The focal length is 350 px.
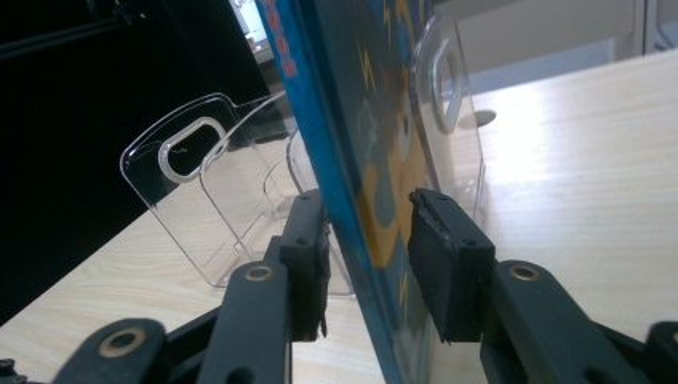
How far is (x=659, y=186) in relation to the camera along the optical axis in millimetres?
228

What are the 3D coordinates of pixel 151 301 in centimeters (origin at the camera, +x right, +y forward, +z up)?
(-19.4, 35.7, -11.3)

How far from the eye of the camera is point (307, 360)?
8.77 inches

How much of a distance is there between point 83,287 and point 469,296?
53.1 centimetres

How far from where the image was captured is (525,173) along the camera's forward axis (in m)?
0.29

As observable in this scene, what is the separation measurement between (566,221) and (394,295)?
0.20m

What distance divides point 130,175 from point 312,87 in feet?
0.85

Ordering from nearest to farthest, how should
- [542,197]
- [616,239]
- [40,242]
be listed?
[616,239]
[542,197]
[40,242]

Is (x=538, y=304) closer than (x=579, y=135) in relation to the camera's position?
Yes

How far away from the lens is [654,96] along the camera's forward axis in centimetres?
31.4

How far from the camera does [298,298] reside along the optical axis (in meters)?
0.07

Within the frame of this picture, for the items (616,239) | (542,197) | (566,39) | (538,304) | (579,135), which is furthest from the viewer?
(566,39)

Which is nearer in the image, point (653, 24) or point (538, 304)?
point (538, 304)

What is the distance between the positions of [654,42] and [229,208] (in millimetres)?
1596

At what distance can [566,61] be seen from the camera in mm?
1320

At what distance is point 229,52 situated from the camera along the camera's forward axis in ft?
4.93

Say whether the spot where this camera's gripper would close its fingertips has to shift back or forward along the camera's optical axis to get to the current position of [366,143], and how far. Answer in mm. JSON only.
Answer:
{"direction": "back", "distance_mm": 32}

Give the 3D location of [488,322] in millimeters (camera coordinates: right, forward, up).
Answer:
(31, 72, -27)

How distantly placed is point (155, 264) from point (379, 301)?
16.28 inches

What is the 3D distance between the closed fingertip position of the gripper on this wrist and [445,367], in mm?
123

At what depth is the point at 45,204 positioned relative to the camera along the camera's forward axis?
3.511 feet

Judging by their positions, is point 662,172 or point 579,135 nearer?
point 662,172

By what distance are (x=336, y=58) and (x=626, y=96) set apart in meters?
0.39

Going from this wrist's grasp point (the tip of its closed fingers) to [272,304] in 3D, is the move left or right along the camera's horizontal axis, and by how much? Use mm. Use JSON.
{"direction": "left", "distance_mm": 20}

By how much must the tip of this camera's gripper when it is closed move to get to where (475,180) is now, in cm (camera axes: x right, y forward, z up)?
(10.7, 17.9, 1.7)

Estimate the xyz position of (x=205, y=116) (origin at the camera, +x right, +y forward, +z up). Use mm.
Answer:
(-125, 326, 71)

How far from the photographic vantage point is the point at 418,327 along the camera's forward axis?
0.466 feet
